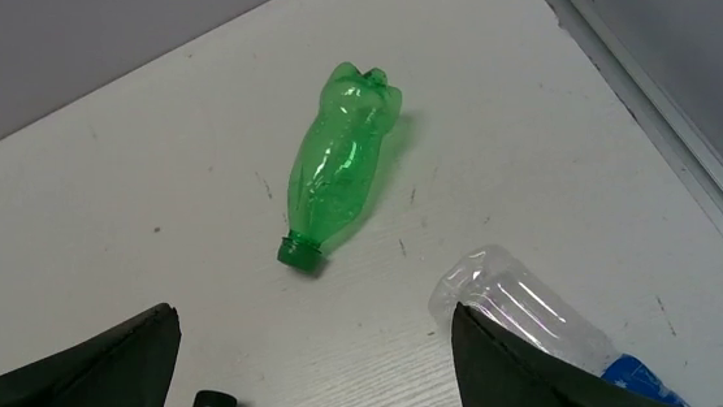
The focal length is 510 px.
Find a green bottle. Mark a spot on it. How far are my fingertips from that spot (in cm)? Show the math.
Where the fingertips would meet: at (314, 318), depth ≈ 14.9 cm
Green bottle: at (330, 178), depth ≈ 37.8 cm
Ahead = object depth − fingertip depth = 37.8 − 14.9 = 22.9 cm
Right of the fingertips ≈ 0.3 cm
Down from the fingertips ≈ -7.8 cm
Distance = √(ahead² + right² + down²) = √(22.9² + 0.3² + (-7.8)²) = 24.2 cm
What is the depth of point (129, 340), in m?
0.115
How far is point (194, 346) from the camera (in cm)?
40.4
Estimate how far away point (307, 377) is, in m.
0.365
